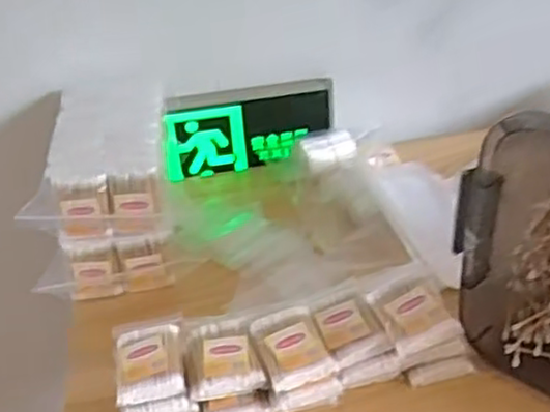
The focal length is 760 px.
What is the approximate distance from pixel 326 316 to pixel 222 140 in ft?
1.195

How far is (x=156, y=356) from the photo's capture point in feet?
2.203

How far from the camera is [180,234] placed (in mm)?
893

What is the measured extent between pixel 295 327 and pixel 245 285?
160 millimetres

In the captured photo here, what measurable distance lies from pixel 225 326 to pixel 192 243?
202 millimetres

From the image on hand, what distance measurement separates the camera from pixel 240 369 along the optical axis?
651 millimetres

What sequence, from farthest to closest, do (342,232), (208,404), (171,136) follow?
1. (171,136)
2. (342,232)
3. (208,404)

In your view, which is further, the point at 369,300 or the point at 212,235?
the point at 212,235

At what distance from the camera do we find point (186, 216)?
0.924m

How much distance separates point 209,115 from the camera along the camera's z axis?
3.197ft

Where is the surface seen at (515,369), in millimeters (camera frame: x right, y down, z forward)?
(215, 146, 689)

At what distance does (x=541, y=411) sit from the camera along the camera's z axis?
2.145 feet

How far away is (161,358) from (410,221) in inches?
13.35

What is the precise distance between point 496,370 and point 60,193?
0.451 metres

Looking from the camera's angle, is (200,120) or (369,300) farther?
(200,120)

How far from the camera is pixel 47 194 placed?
761 mm

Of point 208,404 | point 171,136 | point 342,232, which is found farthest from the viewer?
point 171,136

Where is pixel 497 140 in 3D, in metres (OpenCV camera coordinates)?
(0.177, -0.052, 0.611)

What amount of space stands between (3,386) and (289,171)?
1137mm

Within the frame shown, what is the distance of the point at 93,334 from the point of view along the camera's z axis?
0.810 m

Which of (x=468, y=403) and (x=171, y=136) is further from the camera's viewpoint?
(x=171, y=136)

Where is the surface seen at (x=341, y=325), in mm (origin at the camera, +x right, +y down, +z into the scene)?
(60, 108, 689)

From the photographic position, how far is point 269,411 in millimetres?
658
